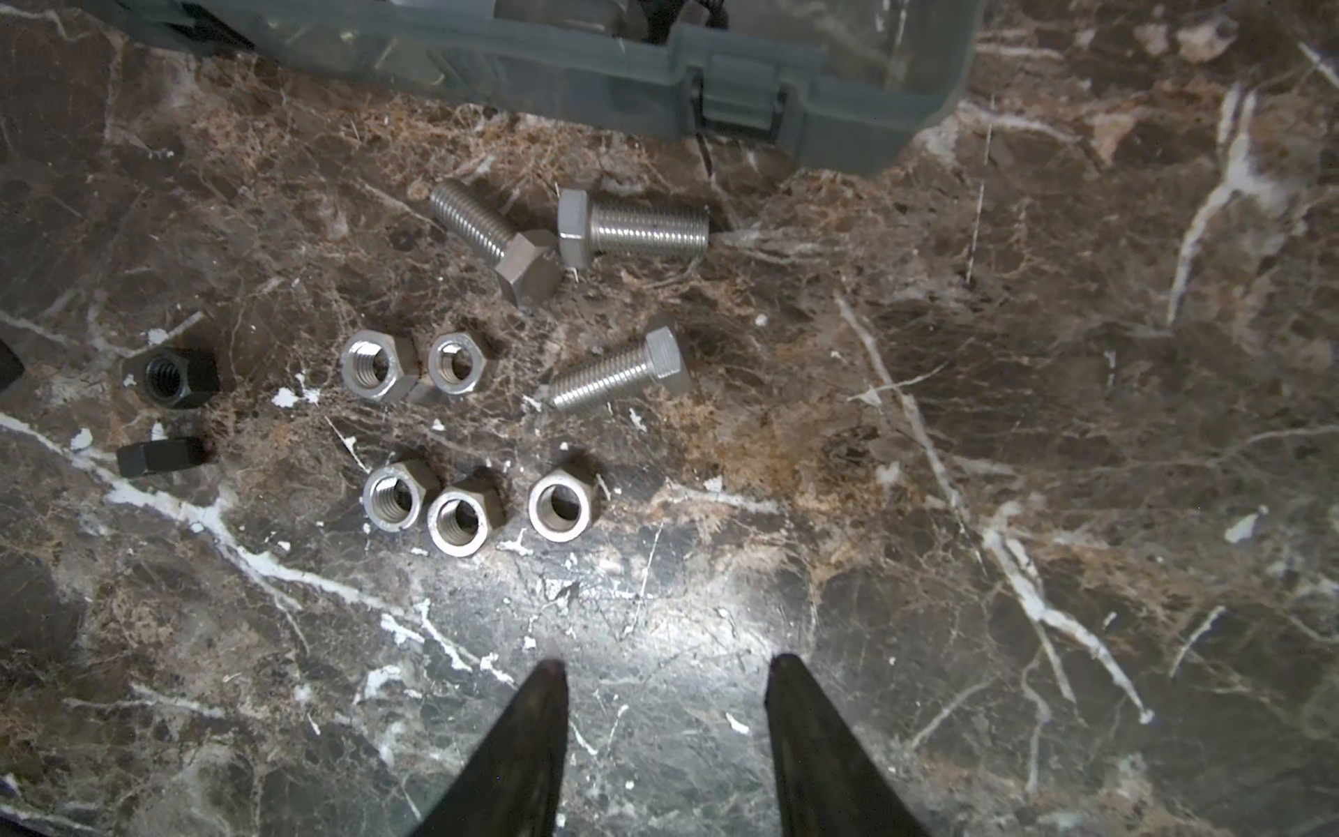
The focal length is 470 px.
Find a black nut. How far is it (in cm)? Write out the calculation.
Location: (178, 373)
Opposite edges: (178, 408), (182, 349)
Span in pixels = √((182 − 178)² + (408 − 349)²) = 59 px
Actual span ≈ 2.2 cm
Distance from the camera = focal length × actual span ÷ span in pixels = 470 × 2.2 ÷ 59 = 17.5 cm
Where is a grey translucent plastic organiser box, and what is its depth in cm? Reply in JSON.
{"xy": [820, 77], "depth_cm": 11.8}
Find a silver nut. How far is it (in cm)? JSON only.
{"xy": [402, 486], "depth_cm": 18.8}
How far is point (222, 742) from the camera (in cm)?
20.7
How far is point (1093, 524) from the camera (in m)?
0.161
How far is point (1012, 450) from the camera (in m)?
0.163
